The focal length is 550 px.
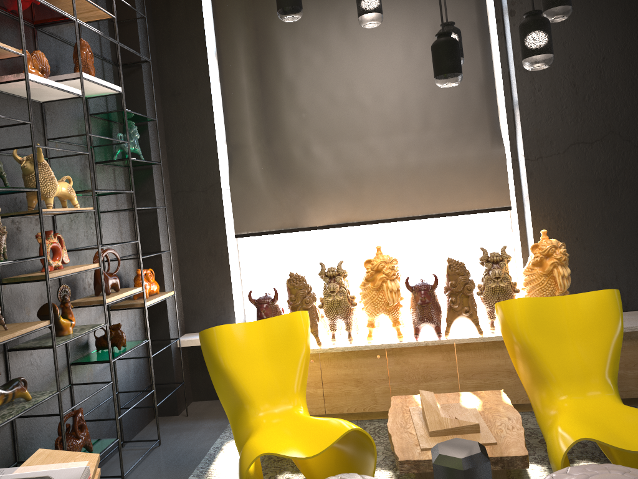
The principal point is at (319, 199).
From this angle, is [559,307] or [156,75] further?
[156,75]

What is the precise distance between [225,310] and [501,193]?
7.76 feet

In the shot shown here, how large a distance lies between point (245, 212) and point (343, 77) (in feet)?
4.39

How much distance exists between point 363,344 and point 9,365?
2.09 m

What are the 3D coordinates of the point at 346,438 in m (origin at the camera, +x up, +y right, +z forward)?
(-1.23, 0.14, 2.84)

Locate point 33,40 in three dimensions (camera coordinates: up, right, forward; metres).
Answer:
(0.94, -1.69, 3.27)

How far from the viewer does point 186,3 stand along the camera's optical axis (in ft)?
14.9

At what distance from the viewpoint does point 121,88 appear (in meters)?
3.73

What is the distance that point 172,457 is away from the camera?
351 centimetres

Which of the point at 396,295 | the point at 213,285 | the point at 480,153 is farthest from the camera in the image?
the point at 213,285

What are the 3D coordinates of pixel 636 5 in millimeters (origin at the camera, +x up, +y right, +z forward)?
(1347, 2211, 3838)

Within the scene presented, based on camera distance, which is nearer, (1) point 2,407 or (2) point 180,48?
(1) point 2,407

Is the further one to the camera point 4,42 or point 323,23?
point 323,23

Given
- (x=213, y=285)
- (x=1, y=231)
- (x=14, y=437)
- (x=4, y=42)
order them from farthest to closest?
(x=213, y=285), (x=4, y=42), (x=14, y=437), (x=1, y=231)

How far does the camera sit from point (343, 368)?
3.75 metres

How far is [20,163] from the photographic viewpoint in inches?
114

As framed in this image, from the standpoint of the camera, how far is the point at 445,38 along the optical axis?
2.39m

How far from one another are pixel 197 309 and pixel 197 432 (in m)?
0.99

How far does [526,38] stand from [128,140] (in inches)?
103

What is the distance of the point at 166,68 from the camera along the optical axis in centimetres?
456

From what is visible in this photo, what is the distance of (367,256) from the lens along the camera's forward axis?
4610 mm

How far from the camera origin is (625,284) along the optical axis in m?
3.86

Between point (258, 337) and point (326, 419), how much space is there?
616mm
